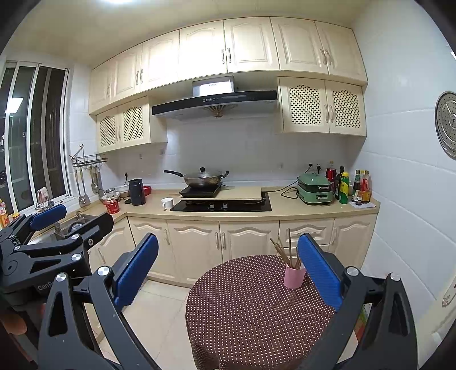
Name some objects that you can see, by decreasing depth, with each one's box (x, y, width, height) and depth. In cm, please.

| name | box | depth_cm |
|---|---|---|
| black kettle | [129, 179, 17, 27] | 141.7 |
| metal wok with lid | [164, 167, 65, 21] | 133.0 |
| black induction cooktop | [180, 182, 42, 16] | 129.8 |
| white mug | [161, 198, 13, 12] | 129.4 |
| black induction cooktop | [170, 192, 102, 20] | 127.7 |
| green electric cooker | [297, 172, 37, 33] | 114.0 |
| green bottle | [339, 172, 10, 32] | 111.2 |
| black range hood | [152, 90, 125, 29] | 106.9 |
| pink pen holder | [284, 265, 22, 24] | 55.7 |

